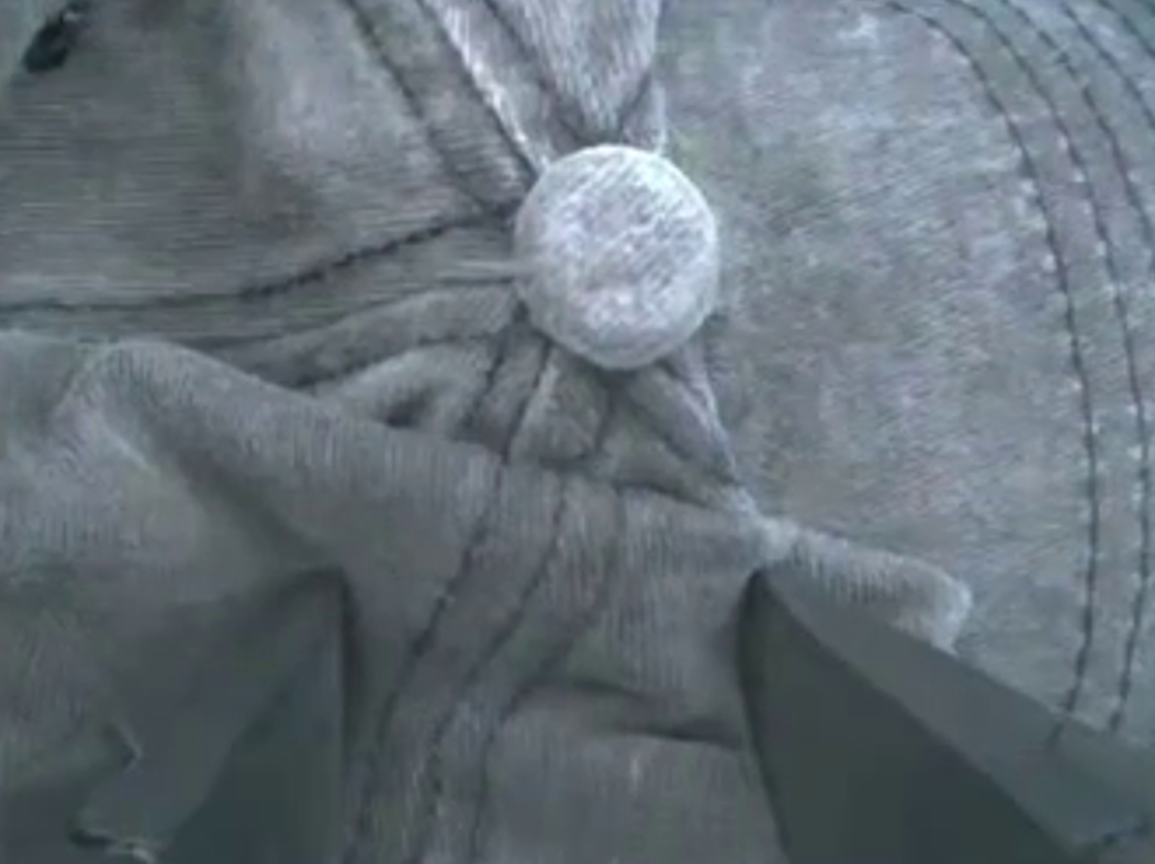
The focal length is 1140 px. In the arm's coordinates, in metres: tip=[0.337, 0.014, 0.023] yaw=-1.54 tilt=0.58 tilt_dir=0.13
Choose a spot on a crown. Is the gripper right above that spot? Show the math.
Crown: at (526, 547)
Where the gripper would land: (556, 622)
Error right in the image ≈ -0.003 m
Error up in the image ≈ 0.006 m
Image right, in the arm's axes = (cos(yaw), sin(yaw)) = (cos(-1.54), sin(-1.54)) = (0.031, -1.000)
Image up, in the arm's axes = (-sin(yaw), cos(yaw)) = (1.000, 0.031)
Move = error right × image right + error up × image up = -0.003 × (0.031, -1.000) + 0.006 × (1.000, 0.031) = (0.006, 0.003) m
New position = tip + move = (0.337, 0.014) + (0.006, 0.003) = (0.343, 0.017) m
Distance to move = √(0.006² + 0.003²) = 0.007 m
Lined up (within 0.02 m)? 0.007 < 0.02, so yes
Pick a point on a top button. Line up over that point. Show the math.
Top button: at (617, 253)
Where the gripper would land: (556, 622)
Error right in the image ≈ 0.006 m
Error up in the image ≈ 0.032 m
Image right, in the arm's axes = (cos(yaw), sin(yaw)) = (cos(-1.54), sin(-1.54)) = (0.031, -1.000)
Image up, in the arm's axes = (-sin(yaw), cos(yaw)) = (1.000, 0.031)
Move = error right × image right + error up × image up = 0.006 × (0.031, -1.000) + 0.032 × (1.000, 0.031) = (0.032, -0.005) m
New position = tip + move = (0.337, 0.014) + (0.032, -0.005) = (0.369, 0.009) m
Distance to move = √(0.032² + (-0.005)²) = 0.032 m
Lined up before the move (within 0.02 m)? 0.032 ≥ 0.02, so no
